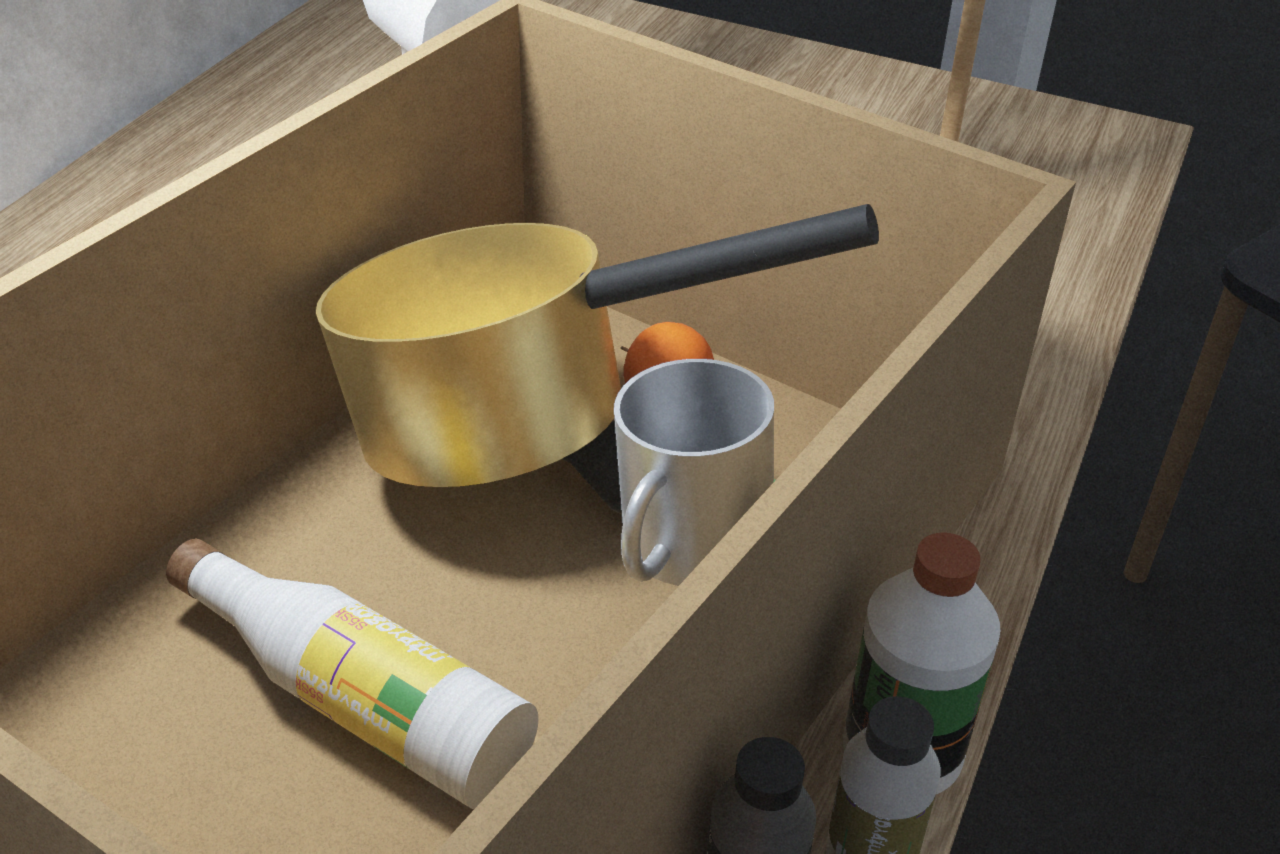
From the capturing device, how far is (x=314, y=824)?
0.748 m

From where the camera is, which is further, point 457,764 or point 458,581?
point 458,581

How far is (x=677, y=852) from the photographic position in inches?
27.05

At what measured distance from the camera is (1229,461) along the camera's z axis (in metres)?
1.964

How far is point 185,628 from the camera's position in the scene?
84.3cm

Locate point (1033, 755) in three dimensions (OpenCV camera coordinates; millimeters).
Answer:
(428, 357, 1594)

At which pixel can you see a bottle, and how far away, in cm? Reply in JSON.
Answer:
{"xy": [763, 803], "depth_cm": 63.7}

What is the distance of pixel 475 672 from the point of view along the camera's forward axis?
76.0cm

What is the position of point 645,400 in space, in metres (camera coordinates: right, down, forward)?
(0.003, -0.015, 0.806)

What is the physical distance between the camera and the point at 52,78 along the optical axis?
3.860 feet

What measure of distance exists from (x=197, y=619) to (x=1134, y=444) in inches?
57.80

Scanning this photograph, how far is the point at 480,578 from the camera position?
34.60 inches

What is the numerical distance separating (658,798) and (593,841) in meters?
0.055

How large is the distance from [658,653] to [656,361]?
0.416 metres

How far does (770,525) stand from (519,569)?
30.5cm

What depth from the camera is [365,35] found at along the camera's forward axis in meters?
1.411

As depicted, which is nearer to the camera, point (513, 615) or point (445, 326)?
point (513, 615)

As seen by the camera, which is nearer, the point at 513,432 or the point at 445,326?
the point at 513,432
